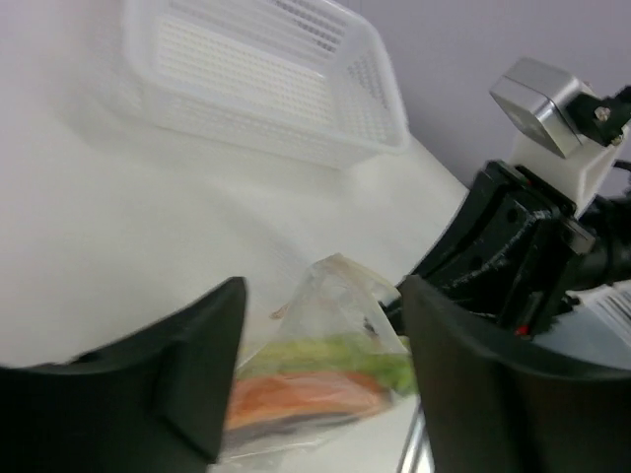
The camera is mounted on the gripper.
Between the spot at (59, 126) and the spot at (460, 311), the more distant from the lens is the spot at (59, 126).
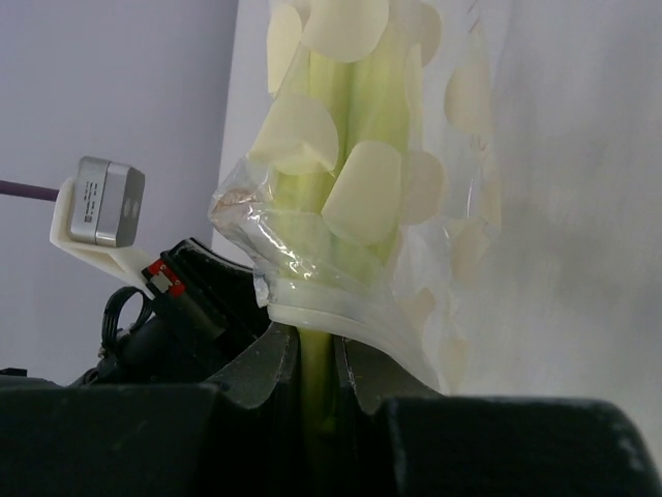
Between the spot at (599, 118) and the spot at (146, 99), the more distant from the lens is the spot at (146, 99).
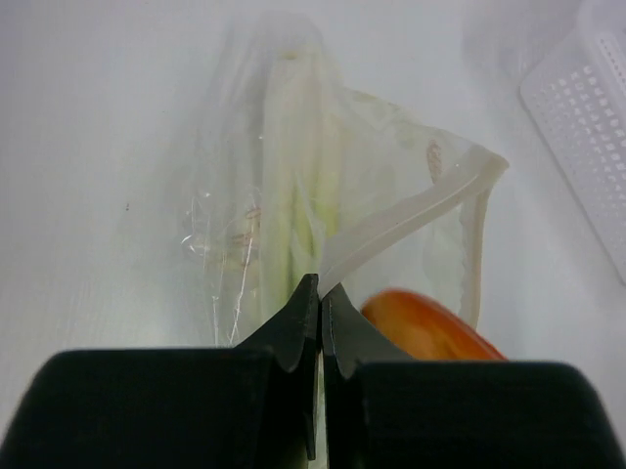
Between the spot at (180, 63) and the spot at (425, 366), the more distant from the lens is the spot at (180, 63).
